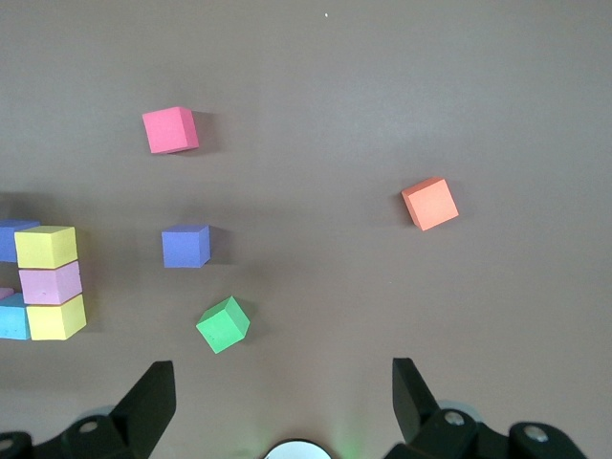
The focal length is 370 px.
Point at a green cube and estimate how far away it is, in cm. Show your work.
Pixel: (222, 325)
Edge pixels: (204, 338), (243, 312)
Size in the image = sqrt((243 - 204)^2 + (338 - 312)^2) = 47 px
True size ≈ 7.9 cm
Depth = focal length * true size / size in the image = 370 * 7.9 / 47 = 62.2 cm
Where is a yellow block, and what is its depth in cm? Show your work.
Pixel: (45, 248)
Edge pixels: (45, 226), (45, 268)
Size in the image = 268 - 226 = 42 px
True size ≈ 7.2 cm
Depth = focal length * true size / size in the image = 370 * 7.2 / 42 = 63.4 cm
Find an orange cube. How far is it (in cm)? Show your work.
Pixel: (430, 203)
Edge pixels: (409, 212), (450, 194)
Size in the image = sqrt((450 - 409)^2 + (212 - 194)^2) = 45 px
True size ≈ 6.6 cm
Depth = focal length * true size / size in the image = 370 * 6.6 / 45 = 54.3 cm
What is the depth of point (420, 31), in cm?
57.1
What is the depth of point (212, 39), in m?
0.583
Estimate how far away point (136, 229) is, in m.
0.650
